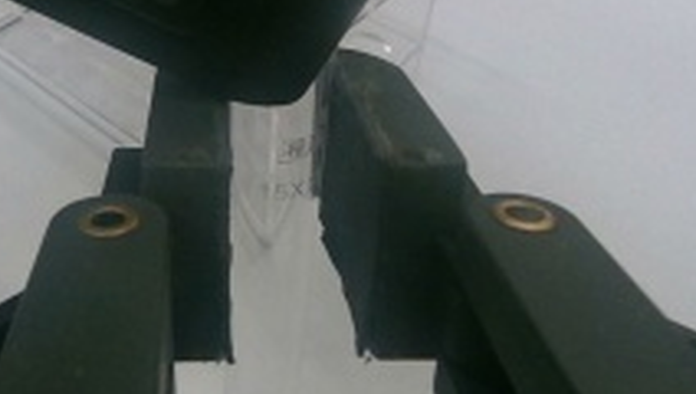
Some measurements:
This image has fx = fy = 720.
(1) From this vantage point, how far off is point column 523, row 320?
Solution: 6.5 cm
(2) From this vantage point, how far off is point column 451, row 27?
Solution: 30.2 cm
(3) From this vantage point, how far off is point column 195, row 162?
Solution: 7.6 cm
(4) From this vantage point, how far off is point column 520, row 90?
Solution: 28.2 cm
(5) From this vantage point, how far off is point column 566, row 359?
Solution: 6.0 cm
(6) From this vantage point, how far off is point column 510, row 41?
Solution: 30.1 cm
